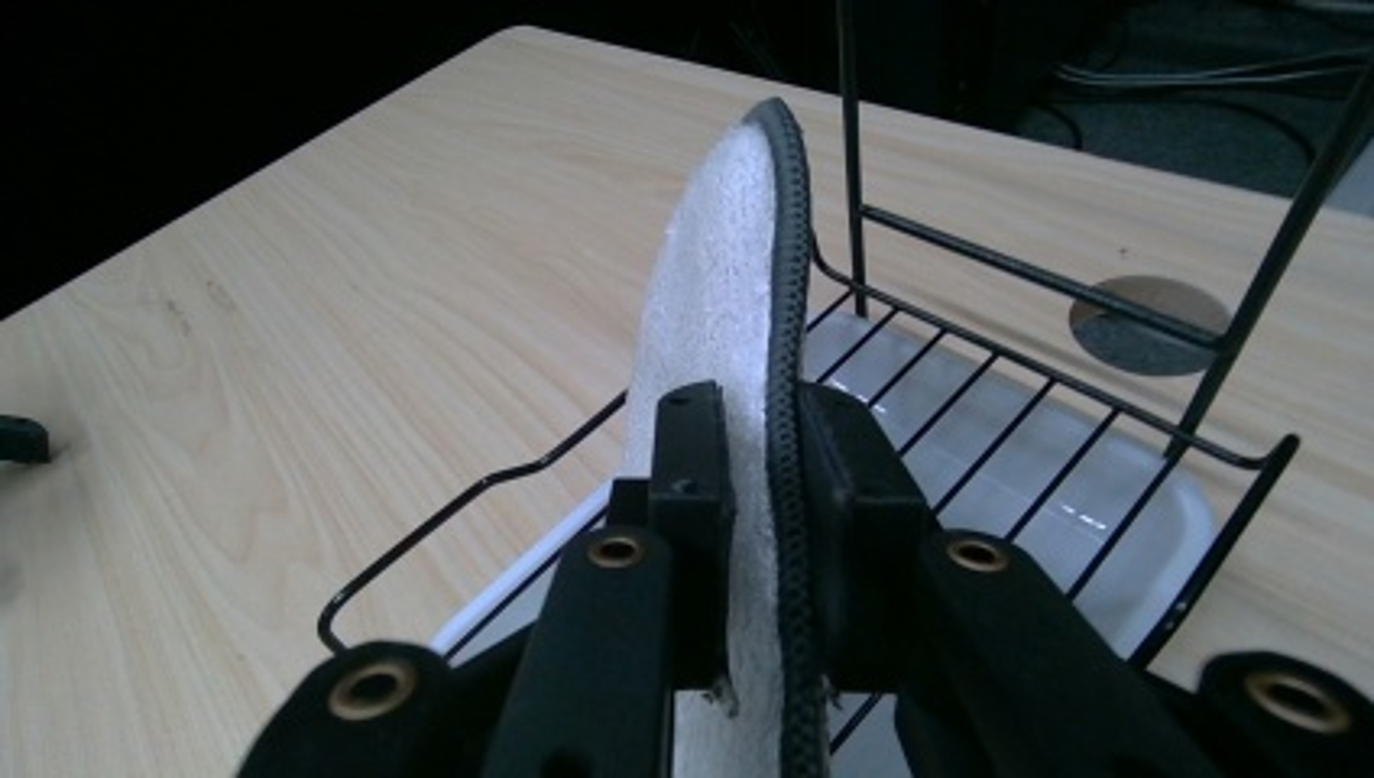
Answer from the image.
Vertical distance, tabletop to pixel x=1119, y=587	2.0 cm
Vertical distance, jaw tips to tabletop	11.4 cm
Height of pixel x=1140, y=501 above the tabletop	2.5 cm
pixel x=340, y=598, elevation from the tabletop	0.0 cm
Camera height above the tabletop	20.3 cm
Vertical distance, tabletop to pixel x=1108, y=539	2.4 cm
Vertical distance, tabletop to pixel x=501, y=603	3.0 cm
